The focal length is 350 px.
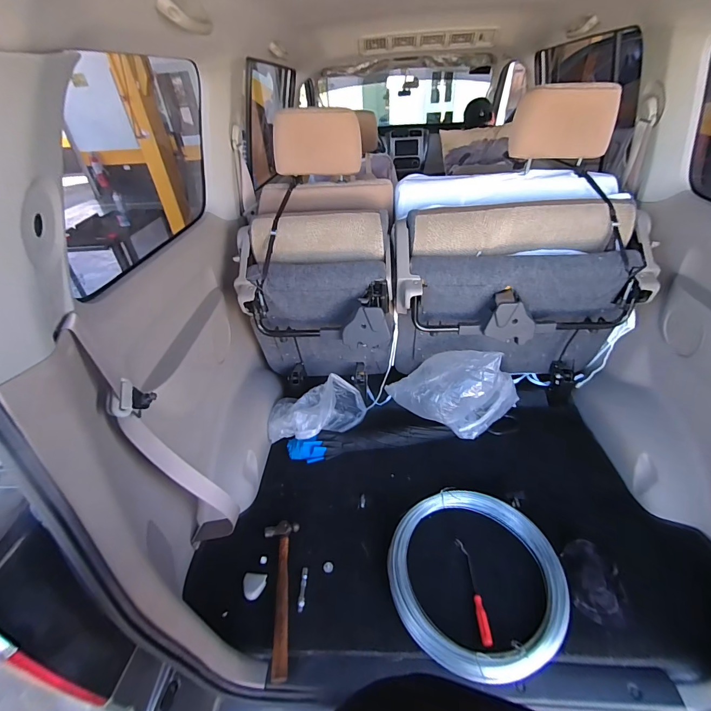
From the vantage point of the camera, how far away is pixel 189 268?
0.98 meters

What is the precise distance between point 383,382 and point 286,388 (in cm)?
38.8

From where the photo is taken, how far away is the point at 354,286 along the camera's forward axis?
3.451 feet

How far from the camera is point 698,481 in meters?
0.97

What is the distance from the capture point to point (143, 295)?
782 millimetres

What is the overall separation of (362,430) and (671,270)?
3.420 feet

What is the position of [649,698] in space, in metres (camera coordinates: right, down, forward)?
(0.619, 0.722, 0.744)

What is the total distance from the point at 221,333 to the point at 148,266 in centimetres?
28.4

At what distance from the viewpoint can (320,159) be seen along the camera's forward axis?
1.17m

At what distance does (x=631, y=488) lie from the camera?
1.07m

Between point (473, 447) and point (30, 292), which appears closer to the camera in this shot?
point (30, 292)

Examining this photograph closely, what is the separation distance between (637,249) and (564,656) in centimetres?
104.4

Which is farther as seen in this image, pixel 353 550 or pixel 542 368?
pixel 542 368

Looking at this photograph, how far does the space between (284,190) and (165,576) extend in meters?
1.10

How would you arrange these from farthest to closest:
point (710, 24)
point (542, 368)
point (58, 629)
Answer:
point (542, 368)
point (710, 24)
point (58, 629)

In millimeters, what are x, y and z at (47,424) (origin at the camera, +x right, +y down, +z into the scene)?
(-381, 85, 437)

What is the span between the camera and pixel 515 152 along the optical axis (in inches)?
43.79

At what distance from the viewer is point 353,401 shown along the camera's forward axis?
1.36 metres

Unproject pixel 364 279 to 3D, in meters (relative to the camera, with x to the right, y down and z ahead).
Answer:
(0.028, -0.223, 1.039)

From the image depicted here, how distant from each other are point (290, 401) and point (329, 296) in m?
0.44

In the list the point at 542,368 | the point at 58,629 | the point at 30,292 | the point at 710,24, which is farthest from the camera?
the point at 542,368

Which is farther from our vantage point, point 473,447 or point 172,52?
point 473,447

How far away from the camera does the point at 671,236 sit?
1.02 meters
